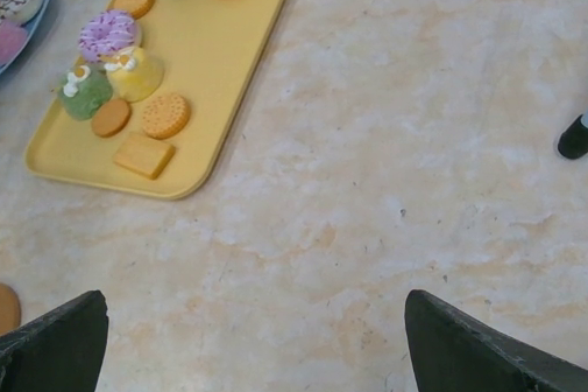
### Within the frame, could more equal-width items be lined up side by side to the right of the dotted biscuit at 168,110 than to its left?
Yes

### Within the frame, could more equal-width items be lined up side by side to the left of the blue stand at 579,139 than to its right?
Yes

